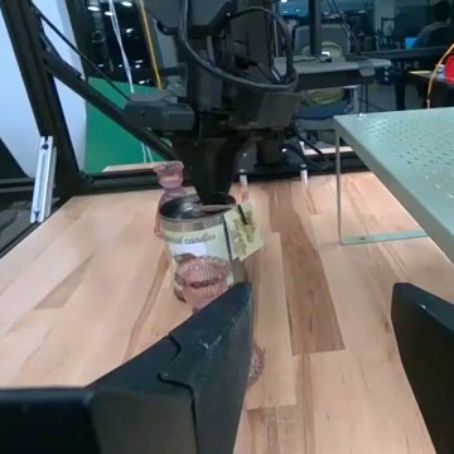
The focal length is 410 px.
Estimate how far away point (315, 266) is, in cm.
45.5
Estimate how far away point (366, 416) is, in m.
0.273
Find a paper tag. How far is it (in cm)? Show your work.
Position in the image: (240, 220)
Edge pixels: (238, 206), (249, 254)
Apparent span = √((249 - 238)² + (254 - 206)²) = 49 px
Physical span ≈ 5.0 cm
Distance from the camera = focal length × physical span / apparent span = 410 × 5.0 / 49 = 41.8 cm
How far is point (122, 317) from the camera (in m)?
0.395
